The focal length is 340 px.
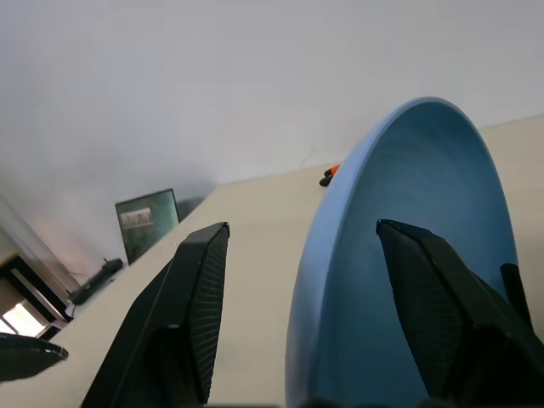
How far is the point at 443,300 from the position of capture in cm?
6.8

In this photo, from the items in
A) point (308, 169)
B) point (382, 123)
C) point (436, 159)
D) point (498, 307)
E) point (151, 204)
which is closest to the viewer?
point (498, 307)

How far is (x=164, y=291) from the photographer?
68mm

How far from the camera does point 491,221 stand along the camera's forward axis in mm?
185

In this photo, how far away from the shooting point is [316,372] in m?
0.075

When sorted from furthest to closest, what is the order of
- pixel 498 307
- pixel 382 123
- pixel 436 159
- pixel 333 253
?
pixel 436 159
pixel 382 123
pixel 333 253
pixel 498 307

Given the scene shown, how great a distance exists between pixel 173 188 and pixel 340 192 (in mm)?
898

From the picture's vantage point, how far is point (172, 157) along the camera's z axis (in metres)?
0.869

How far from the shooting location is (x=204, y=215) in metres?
0.718

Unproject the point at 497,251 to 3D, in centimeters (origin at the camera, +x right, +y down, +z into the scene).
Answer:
(12.8, 2.5, 18.6)

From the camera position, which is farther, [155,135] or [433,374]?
[155,135]

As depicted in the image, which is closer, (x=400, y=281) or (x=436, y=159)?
(x=400, y=281)

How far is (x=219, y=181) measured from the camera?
2.737 ft

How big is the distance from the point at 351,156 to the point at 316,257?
3.6cm

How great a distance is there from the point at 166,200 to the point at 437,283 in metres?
0.869

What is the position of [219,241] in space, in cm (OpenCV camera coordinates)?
(-1.3, 1.0, 9.0)

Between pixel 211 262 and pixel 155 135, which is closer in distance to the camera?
pixel 211 262

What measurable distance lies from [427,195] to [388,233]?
8.7cm

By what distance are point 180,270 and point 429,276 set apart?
54 millimetres

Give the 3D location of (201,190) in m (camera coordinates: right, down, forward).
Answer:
(-0.174, -0.039, 0.889)

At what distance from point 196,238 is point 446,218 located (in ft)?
0.484

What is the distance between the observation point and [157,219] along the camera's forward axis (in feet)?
3.003

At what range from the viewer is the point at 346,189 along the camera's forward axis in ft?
0.297
